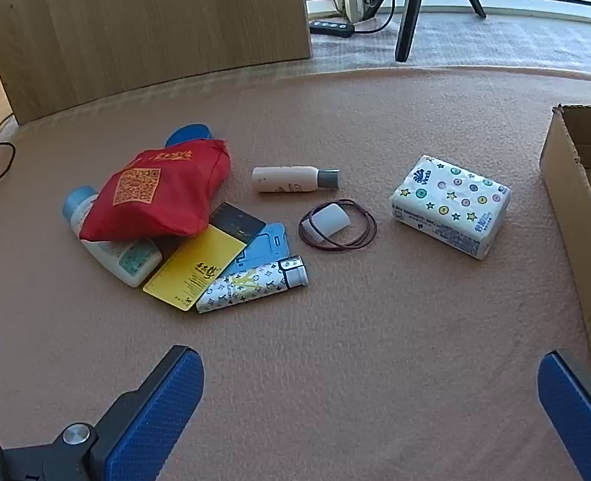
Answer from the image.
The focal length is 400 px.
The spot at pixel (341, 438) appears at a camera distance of 21 cm.
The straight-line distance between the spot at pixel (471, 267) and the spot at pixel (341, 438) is 14 cm.
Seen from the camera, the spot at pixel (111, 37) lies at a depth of 47 cm.
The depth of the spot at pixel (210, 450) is 22 cm.
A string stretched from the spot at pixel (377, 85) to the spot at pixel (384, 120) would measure 6 cm.
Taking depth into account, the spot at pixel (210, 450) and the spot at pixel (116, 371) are 10 cm apart.
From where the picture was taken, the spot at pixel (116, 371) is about 27 cm away.
